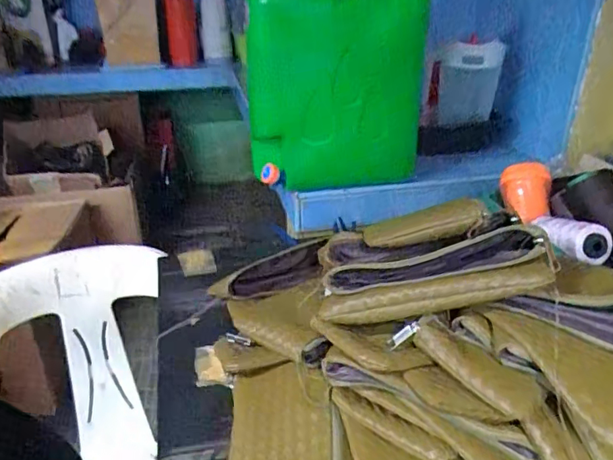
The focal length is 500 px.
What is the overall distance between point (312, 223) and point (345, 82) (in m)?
0.388

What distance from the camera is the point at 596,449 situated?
1.261 feet

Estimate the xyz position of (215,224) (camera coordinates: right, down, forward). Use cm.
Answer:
(-48.2, -3.0, 264.3)

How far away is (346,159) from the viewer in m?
1.069

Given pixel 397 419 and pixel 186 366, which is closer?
pixel 397 419

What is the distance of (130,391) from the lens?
38.35 inches

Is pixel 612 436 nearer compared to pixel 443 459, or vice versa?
pixel 612 436

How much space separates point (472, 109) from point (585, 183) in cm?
44.9

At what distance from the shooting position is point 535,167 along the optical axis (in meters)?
0.752

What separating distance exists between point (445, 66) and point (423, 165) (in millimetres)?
215

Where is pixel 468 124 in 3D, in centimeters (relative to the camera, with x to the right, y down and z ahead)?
(37.4, -24.4, 115.6)

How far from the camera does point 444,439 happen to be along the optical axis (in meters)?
0.413

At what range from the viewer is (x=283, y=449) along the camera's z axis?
0.427m

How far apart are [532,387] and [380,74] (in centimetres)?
58.0

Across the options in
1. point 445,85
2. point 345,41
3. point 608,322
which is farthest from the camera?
point 445,85

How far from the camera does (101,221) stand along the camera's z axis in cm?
198.4

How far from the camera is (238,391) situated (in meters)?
0.515

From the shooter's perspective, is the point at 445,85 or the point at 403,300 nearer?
the point at 403,300

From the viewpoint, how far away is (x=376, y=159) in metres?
1.128

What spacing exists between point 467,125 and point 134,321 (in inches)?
32.99

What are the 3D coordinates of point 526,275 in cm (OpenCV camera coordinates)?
(18.1, 3.8, 41.2)

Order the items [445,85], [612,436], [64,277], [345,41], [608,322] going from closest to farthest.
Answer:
[612,436]
[608,322]
[345,41]
[64,277]
[445,85]

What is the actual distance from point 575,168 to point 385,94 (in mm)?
352
